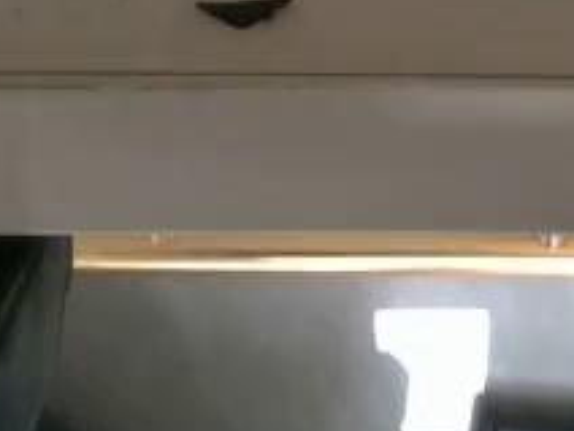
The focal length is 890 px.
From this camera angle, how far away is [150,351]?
678 mm

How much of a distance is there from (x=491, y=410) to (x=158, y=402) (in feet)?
0.86

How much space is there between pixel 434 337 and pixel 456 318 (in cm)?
2.2

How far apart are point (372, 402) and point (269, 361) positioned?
3.45 inches

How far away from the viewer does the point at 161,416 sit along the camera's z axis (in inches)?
27.40

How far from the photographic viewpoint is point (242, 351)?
676 mm

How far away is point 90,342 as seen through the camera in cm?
67.8

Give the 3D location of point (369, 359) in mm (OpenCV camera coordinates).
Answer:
(64, 111, 676)

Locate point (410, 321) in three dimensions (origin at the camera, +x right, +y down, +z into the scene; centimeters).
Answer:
(9.4, 8.0, 66.5)

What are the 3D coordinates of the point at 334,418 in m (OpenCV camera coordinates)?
(0.038, 0.161, 0.692)

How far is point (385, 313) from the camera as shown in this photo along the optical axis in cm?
66.3

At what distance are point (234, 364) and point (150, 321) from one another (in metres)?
0.07

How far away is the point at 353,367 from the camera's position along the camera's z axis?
2.226ft

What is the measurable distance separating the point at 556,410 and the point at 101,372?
0.36m

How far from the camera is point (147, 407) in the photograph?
0.69m

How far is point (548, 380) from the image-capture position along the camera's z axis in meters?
0.68

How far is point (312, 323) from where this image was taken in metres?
0.67
